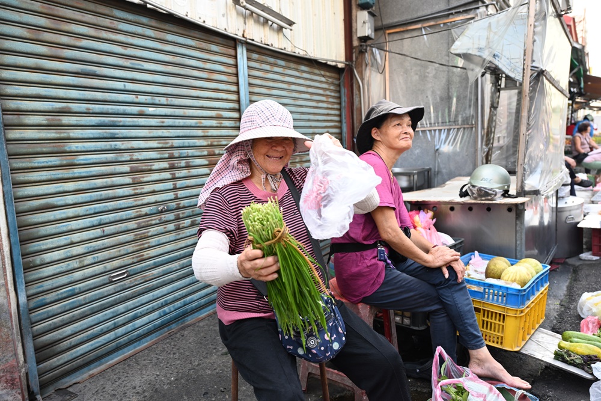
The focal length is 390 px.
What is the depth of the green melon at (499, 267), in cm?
308.2
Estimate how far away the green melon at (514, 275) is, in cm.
279.9
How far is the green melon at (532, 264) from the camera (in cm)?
302.7
